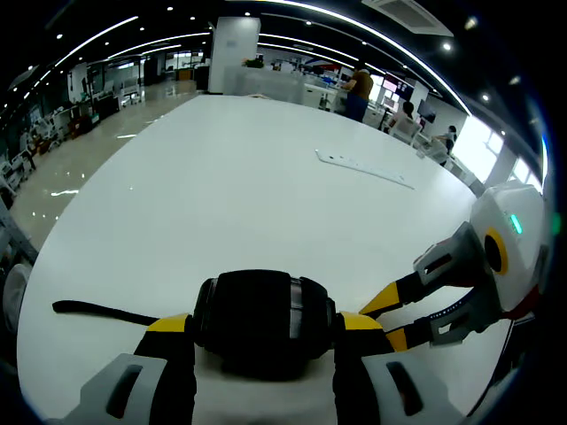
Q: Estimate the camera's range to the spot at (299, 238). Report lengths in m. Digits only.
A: 0.215
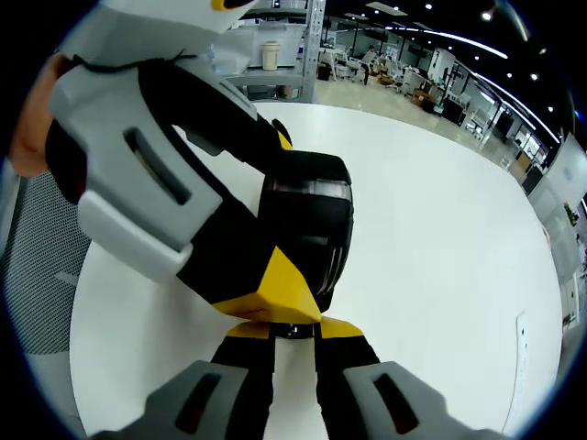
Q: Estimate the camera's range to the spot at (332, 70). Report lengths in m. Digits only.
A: 3.109
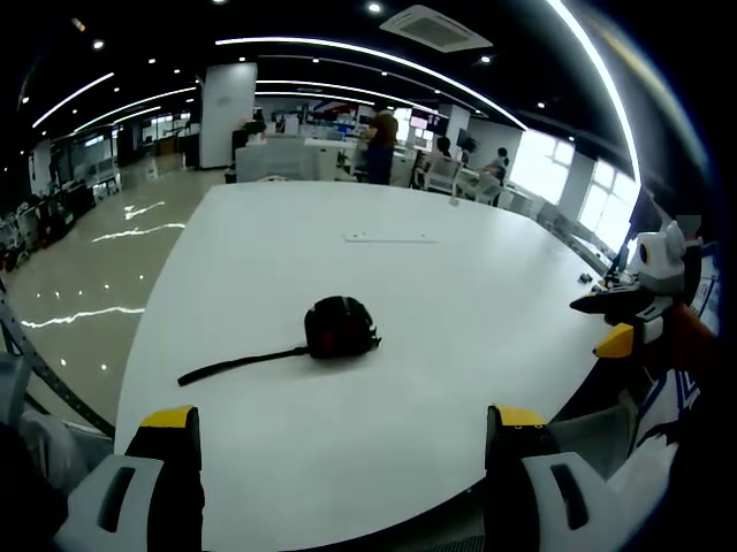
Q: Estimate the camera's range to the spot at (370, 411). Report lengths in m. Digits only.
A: 0.281
